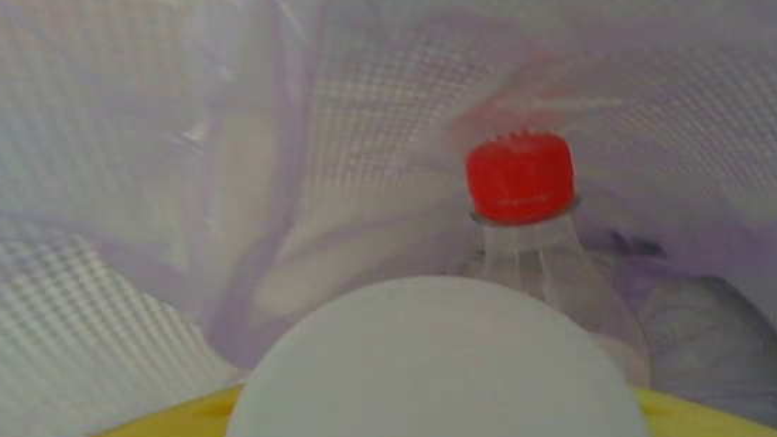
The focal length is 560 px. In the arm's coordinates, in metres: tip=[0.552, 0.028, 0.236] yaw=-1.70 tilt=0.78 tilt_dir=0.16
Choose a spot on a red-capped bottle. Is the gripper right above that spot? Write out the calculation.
Red-capped bottle: at (519, 173)
Going straight down, the gripper lands at: (431, 409)
Offset right in the image ≈ 0.012 m
Offset up in the image ≈ 0.056 m
Image right, in the arm's axes = (cos(yaw), sin(yaw)) = (cos(-1.70), sin(-1.70)) = (-0.129, -0.992)
Image up, in the arm's axes = (-sin(yaw), cos(yaw)) = (0.992, -0.129)
Move = offset right * image right + offset up * image up = 0.012 * (-0.129, -0.992) + 0.056 * (0.992, -0.129) = (0.054, -0.019) m
Goal = tip + move = (0.552, 0.028) + (0.054, -0.019) = (0.606, 0.009) m
Distance to move = sqrt(0.054^2 + (-0.019)^2) = 0.057 m
Lined up (within 0.02 m)? 0.057 >= 0.02, so no
